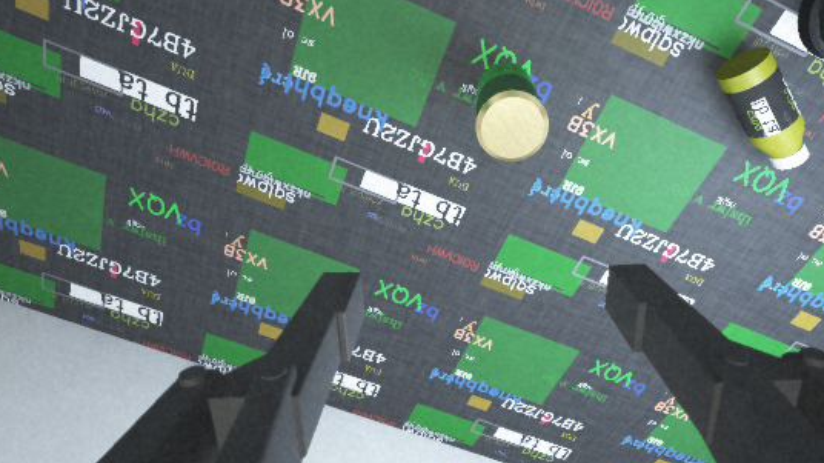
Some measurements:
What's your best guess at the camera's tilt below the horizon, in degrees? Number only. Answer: 60
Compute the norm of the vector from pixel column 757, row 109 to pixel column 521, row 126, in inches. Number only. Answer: 9.2
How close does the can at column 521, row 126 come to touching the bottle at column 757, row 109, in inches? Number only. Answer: 6.4
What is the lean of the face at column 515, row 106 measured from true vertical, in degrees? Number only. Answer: 90
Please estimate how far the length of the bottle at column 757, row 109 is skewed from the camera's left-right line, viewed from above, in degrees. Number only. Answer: 49
